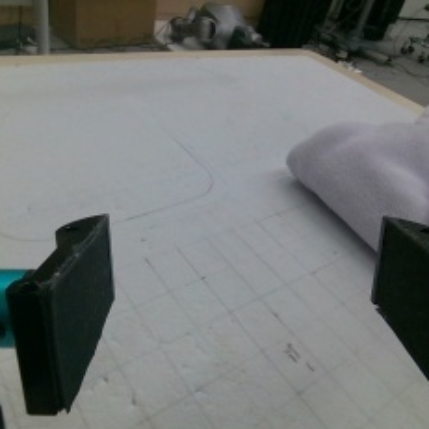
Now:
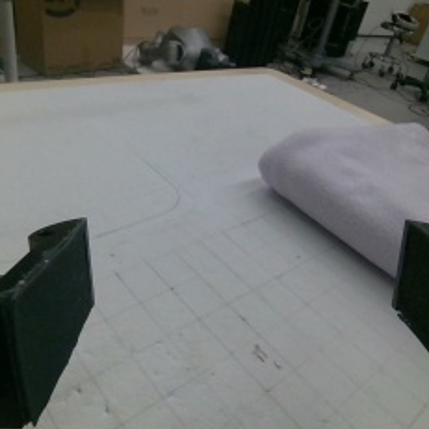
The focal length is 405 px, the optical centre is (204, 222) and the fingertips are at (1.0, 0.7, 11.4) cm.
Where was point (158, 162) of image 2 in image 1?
[191, 144]
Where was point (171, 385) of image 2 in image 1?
[200, 380]
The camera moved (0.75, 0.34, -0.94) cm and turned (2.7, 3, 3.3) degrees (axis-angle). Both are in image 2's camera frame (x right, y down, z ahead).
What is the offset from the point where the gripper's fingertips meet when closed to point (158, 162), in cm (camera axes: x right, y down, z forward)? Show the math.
In image 1: (191, 144)
Lens distortion: small
With the camera's turn undone = (191, 144) rotated by (-2.7, -3, -3.3) degrees = (166, 165)
Parallax in x = 166 - 158 = 8 px, too small to triangulate
Estimated depth: about 32.2 cm
Right of the camera = (x - centre x) * depth / focal length = (158 - 204) * 32.2 / 405 = -3.7 cm
Down from the camera = (y - centre y) * depth / focal length = (162 - 222) * 32.2 / 405 = -4.8 cm
Offset = (right, down, depth) - fingertips = (-3.7, -4.8, 32.2) - (1.0, 0.7, 11.4) = (-4.7, -5.5, 20.8) cm
Between the fingers? no
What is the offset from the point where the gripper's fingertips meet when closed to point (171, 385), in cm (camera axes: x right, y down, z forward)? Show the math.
In image 1: (200, 380)
Lens distortion: small
With the camera's turn undone = (200, 380) rotated by (-2.7, -3, -3.3) degrees = (188, 403)
Parallax in y = 403 - 385 = 18 px
Pixels from centre = 403 - 222 = 181 px
Depth = (focal length * move down - pixels from centre * move ahead) / parallax = (405 * 0.34 - 181 * (-0.94)) / 18 = (137.7 - (-170.14)) / 18 = 307.84 / 18 = 17.1 cm
Right of the camera = (x - centre x) * depth / focal length = (171 - 204) * 17.1 / 405 = -1.4 cm
Down from the camera = (y - centre y) * depth / focal length = (385 - 222) * 17.1 / 405 = 6.9 cm
Offset = (right, down, depth) - fingertips = (-1.4, 6.9, 17.1) - (1.0, 0.7, 11.4) = (-2.4, 6.2, 5.7) cm
Between the fingers? no
